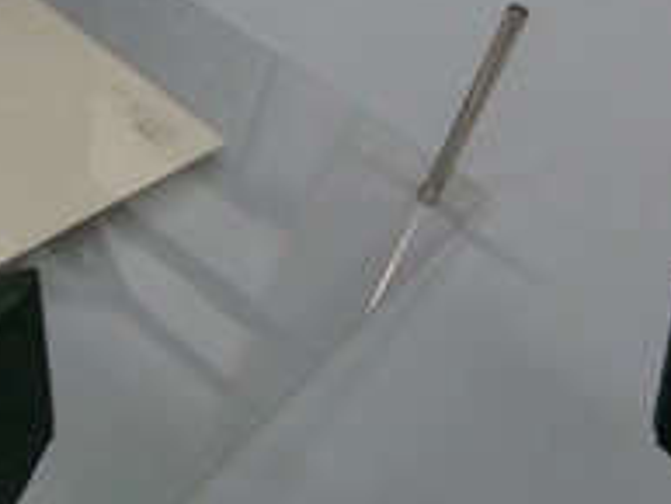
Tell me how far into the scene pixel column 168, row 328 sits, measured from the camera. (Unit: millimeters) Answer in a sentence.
The camera is separated from pixel column 168, row 328 by 196 mm.
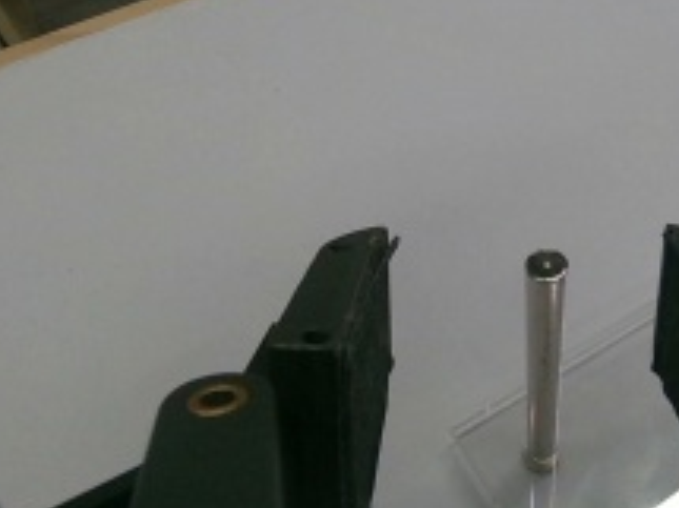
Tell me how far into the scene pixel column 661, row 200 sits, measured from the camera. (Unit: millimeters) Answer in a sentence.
The camera is separated from pixel column 661, row 200 by 182 mm.
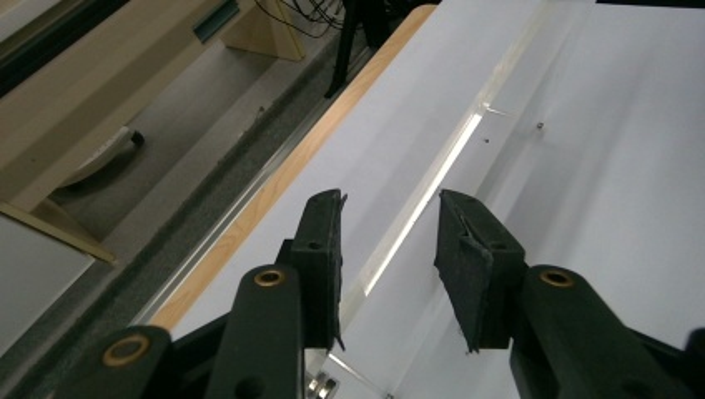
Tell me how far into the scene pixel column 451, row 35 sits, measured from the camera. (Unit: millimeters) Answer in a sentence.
The camera is separated from pixel column 451, row 35 by 516 mm.
